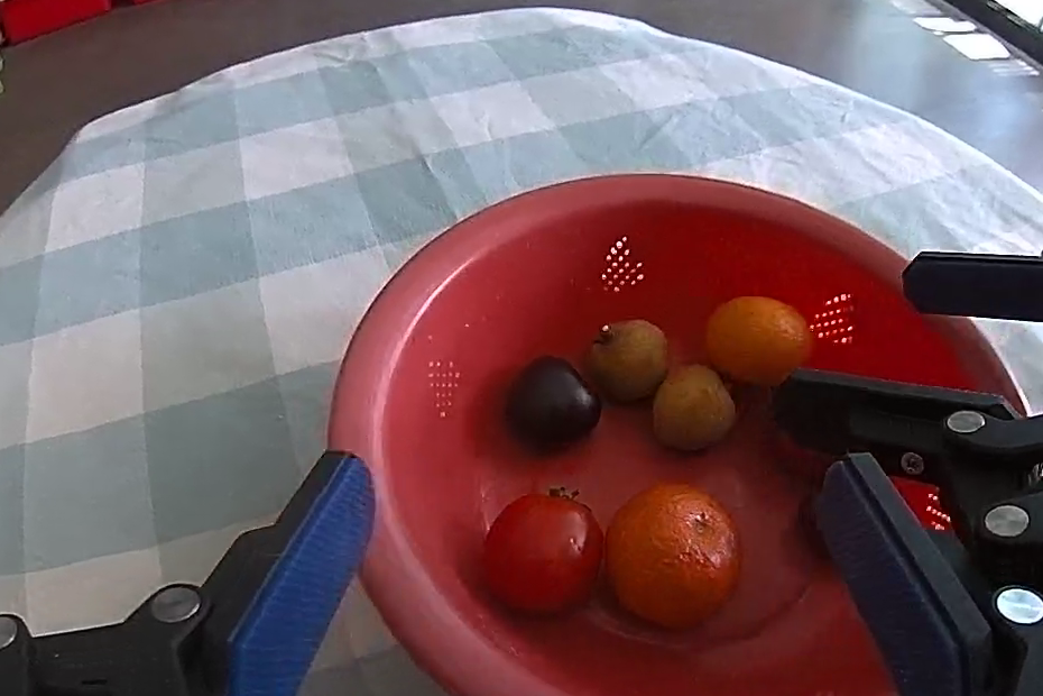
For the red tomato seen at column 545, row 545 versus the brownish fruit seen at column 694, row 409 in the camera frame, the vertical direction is down.
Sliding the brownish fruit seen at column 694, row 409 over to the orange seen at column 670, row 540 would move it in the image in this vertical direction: down.
